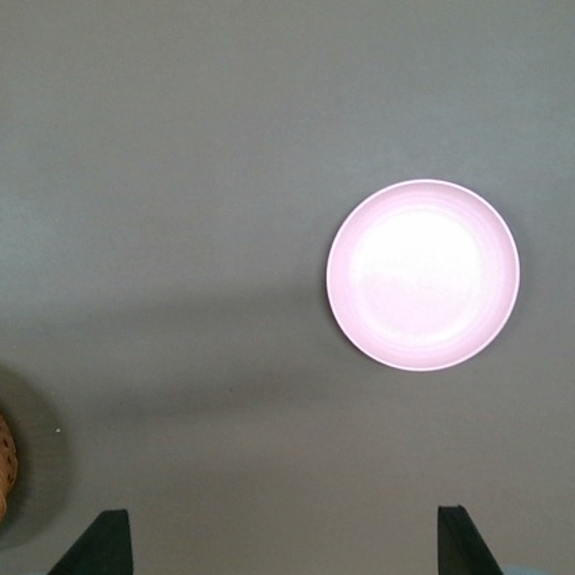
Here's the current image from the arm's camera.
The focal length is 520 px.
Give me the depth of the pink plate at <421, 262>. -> 55.4 centimeters from the camera.
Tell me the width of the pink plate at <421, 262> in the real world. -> That'd be about 19.8 centimeters.
